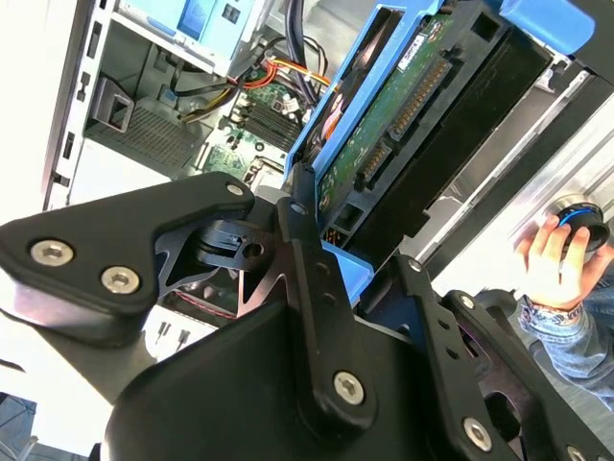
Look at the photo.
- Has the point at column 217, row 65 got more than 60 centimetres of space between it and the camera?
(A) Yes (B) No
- (B)
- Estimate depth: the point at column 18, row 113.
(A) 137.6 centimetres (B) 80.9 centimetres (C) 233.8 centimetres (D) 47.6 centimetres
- (D)
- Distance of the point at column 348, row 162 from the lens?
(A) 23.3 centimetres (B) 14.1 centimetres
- (B)
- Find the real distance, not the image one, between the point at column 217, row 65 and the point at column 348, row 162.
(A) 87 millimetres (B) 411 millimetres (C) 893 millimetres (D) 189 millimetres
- (D)
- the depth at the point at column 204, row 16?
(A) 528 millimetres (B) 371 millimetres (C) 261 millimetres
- (C)
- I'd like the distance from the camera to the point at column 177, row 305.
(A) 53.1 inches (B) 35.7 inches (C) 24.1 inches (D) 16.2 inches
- (D)
